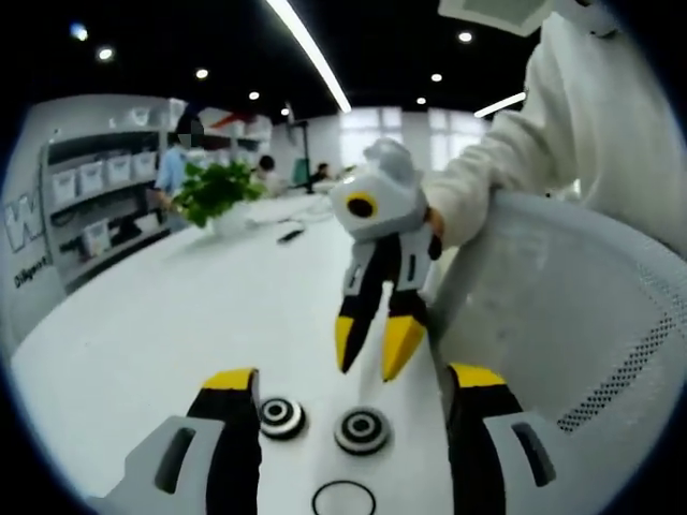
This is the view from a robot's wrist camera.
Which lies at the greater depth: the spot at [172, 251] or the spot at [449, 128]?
spot at [449, 128]
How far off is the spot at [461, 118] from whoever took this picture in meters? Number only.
3.99
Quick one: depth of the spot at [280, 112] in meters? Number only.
4.23
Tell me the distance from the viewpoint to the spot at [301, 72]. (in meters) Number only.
2.97
